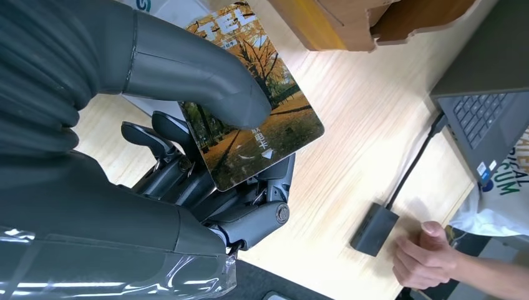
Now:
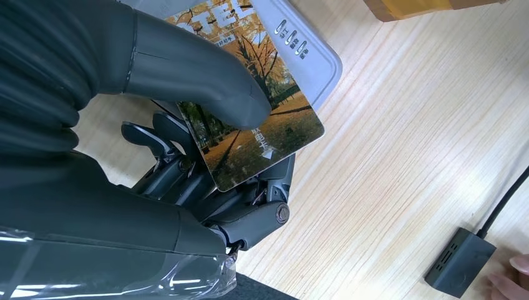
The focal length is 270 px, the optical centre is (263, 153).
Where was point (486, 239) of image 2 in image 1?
[392, 210]
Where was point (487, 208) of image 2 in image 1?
[392, 187]
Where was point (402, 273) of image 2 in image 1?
[333, 240]
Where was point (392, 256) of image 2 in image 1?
[324, 227]
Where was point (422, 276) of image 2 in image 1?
[348, 242]
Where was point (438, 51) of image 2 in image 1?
[351, 71]
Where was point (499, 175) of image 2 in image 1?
[399, 162]
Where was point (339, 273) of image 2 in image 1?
[285, 242]
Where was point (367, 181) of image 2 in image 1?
[303, 168]
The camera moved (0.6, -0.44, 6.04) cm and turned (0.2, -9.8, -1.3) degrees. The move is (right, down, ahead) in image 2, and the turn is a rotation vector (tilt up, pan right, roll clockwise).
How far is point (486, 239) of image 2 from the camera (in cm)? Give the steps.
Same point in image 1: (392, 210)
Lens distortion: small
Without the rotation = (392, 210) rotated by (-0.2, 9.8, 1.3) degrees = (453, 221)
Disparity in x = 453 − 486 = -33 px
Pixels from centre = 453 − 263 = 190 px
Depth = (focal length × move right − pixels from centre × move ahead) / disparity = (270 × 0.6 − 190 × 6.04) / (-33) = (162 − 1147.6) / (-33) = -985.6 / (-33) = 29.9 cm
